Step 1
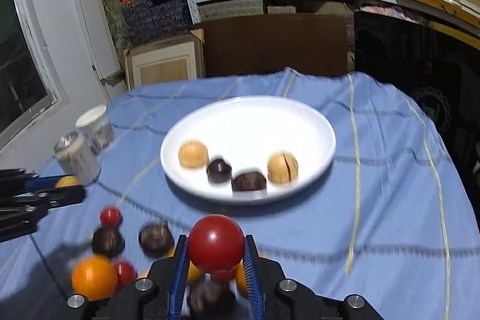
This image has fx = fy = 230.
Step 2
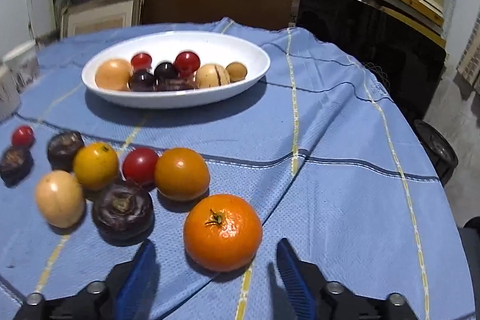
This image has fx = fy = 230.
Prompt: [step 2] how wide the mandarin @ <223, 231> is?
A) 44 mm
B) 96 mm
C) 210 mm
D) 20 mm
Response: A

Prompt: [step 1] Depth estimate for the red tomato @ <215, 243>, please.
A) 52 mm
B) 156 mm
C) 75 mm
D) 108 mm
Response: D

